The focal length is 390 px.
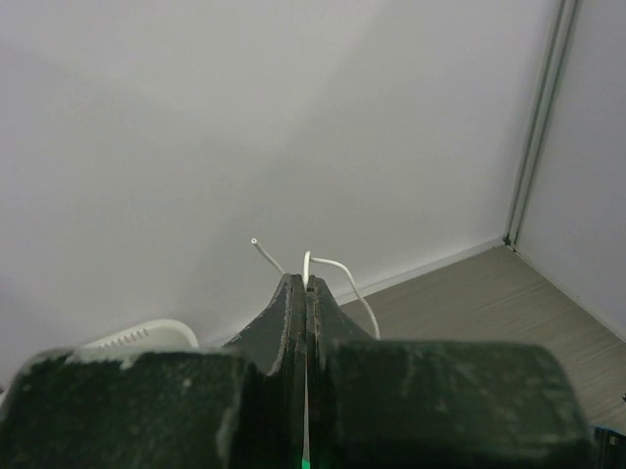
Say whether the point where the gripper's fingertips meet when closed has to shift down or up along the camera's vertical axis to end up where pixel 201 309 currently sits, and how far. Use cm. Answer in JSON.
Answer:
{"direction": "down", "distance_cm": 13.3}

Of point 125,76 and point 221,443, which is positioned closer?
point 221,443

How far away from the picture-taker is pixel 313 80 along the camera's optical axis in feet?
1.988

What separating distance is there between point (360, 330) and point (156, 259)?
0.677 metres

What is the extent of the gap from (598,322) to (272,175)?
0.704 metres

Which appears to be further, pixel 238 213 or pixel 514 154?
pixel 514 154

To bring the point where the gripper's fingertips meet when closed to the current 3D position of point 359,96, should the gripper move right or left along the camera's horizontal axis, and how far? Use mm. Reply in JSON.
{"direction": "right", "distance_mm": 80}

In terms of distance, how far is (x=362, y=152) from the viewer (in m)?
0.716

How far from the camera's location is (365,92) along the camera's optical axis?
2.126 feet

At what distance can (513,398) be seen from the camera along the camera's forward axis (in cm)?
3.1

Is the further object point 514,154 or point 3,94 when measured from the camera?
point 514,154

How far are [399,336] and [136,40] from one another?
68.8cm

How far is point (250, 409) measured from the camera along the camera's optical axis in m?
0.039

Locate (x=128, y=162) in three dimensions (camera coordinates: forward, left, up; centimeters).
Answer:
(58.4, 28.4, 11.3)

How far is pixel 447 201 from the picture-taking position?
86.2cm

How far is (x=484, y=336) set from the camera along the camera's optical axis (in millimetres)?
771

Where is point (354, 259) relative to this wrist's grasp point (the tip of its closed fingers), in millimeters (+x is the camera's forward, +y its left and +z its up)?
(718, -94, -33)

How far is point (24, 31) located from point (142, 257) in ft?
1.199

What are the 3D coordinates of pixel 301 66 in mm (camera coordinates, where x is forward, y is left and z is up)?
(587, 19, 261)

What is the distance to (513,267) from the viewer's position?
0.903 meters

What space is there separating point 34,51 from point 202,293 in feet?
1.562

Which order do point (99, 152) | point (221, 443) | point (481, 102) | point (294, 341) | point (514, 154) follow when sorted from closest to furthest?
1. point (221, 443)
2. point (294, 341)
3. point (99, 152)
4. point (481, 102)
5. point (514, 154)

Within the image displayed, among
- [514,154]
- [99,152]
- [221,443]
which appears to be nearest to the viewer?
[221,443]

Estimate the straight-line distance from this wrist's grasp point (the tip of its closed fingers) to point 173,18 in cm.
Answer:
49.1

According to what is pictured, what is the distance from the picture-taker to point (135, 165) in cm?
59.0

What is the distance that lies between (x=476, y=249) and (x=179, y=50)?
797 millimetres

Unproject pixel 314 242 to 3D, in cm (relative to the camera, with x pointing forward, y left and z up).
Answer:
(80.0, -0.1, -1.3)
